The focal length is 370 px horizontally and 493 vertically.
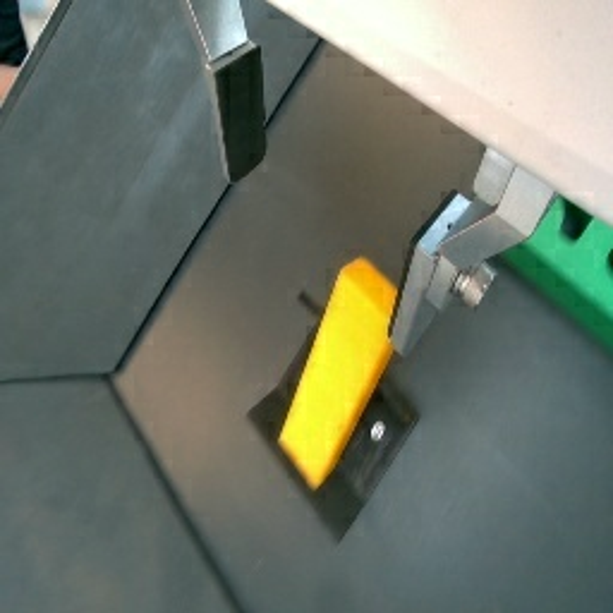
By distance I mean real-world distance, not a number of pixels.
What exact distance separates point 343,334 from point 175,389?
24.4cm

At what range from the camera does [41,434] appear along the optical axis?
41.1 centimetres

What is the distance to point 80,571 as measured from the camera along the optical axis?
0.35m

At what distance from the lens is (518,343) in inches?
12.72

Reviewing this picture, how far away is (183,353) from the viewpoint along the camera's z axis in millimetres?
435

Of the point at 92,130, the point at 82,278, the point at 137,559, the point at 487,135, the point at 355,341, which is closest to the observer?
the point at 487,135

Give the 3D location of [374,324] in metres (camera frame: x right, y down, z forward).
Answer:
(0.050, 0.009, 0.251)

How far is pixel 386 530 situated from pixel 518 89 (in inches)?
12.70

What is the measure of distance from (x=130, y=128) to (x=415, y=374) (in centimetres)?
35.5

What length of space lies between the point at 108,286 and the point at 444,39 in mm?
438

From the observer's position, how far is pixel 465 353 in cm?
33.6

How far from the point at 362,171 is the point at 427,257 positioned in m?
0.30

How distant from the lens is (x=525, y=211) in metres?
0.09

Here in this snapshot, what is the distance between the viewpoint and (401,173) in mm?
380

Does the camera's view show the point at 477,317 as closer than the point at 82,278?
Yes

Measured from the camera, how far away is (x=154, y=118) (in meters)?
0.41

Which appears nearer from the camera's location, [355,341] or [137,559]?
[355,341]

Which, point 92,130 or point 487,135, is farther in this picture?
point 92,130

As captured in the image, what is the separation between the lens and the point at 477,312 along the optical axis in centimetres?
33.8

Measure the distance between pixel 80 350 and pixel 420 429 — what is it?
389 millimetres

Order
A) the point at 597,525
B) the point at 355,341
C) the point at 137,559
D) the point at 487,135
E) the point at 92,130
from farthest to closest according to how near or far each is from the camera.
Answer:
the point at 92,130, the point at 137,559, the point at 597,525, the point at 355,341, the point at 487,135

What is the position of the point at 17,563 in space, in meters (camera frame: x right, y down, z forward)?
(-0.261, 0.179, 0.344)

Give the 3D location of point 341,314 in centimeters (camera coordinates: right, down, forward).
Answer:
(3.0, 0.5, 26.8)
